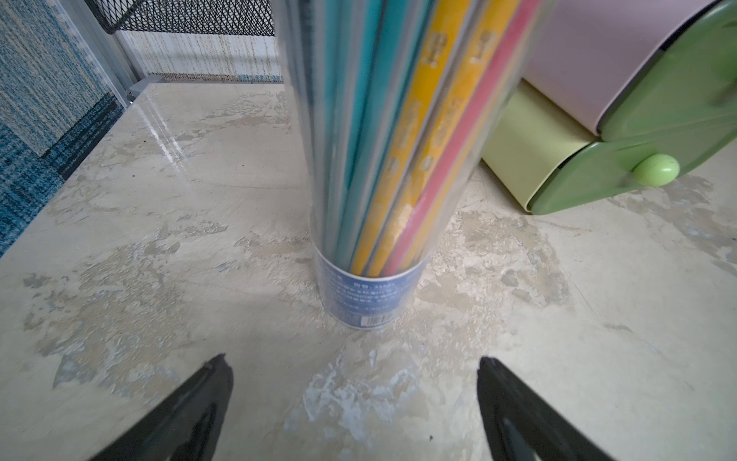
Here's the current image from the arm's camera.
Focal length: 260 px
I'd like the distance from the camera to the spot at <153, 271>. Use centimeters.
Close to 18.6 cm.
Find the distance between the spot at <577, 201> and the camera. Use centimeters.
Around 22.3 cm.
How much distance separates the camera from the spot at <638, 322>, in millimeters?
178 mm.
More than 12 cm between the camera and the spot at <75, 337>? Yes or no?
yes
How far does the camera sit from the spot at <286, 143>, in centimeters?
Roughly 27.7 cm.
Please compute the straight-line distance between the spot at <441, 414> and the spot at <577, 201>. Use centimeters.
Looks like 20.3 cm.
